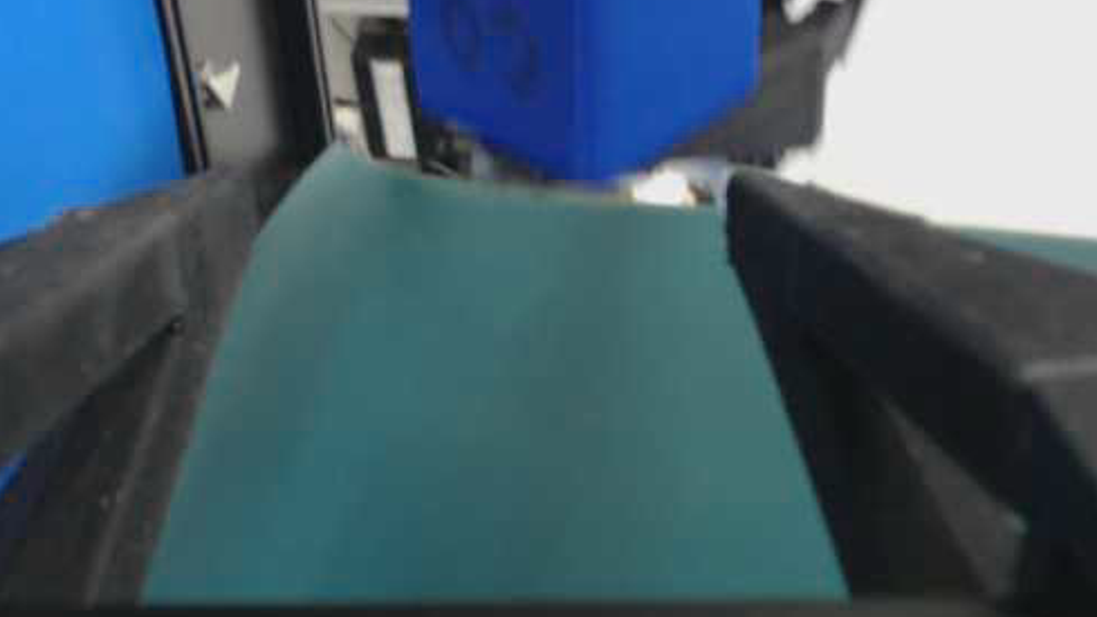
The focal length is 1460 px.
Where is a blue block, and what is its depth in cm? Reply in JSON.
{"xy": [586, 34], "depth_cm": 20.3}
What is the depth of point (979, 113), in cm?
261.4
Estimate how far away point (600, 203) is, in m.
0.873
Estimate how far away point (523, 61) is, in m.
0.212
